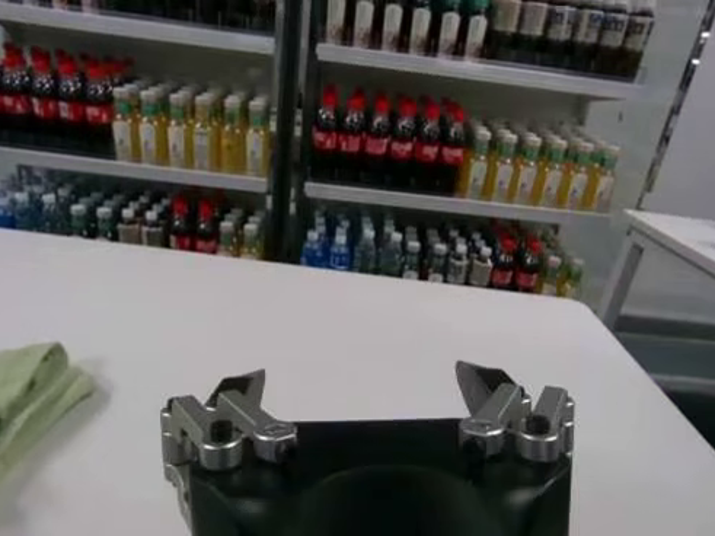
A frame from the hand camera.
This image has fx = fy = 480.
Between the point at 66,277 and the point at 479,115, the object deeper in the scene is the point at 479,115.
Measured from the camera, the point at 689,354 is 2.16 meters away.
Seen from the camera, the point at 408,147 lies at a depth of 1.33 meters.
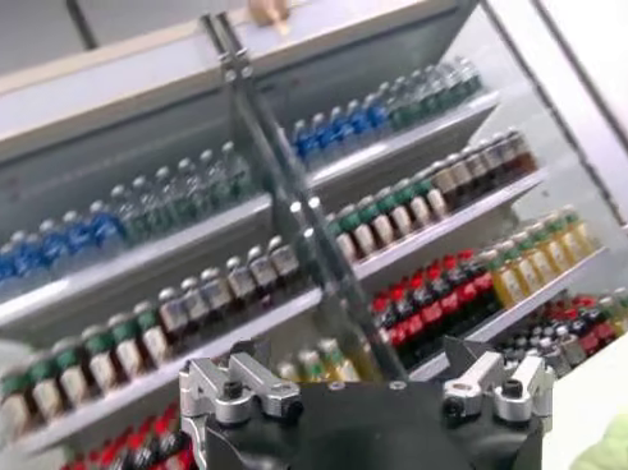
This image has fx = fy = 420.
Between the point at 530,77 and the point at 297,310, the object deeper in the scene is the point at 530,77.
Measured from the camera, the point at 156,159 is 1.44 meters away.
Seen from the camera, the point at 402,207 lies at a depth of 1.42 meters.
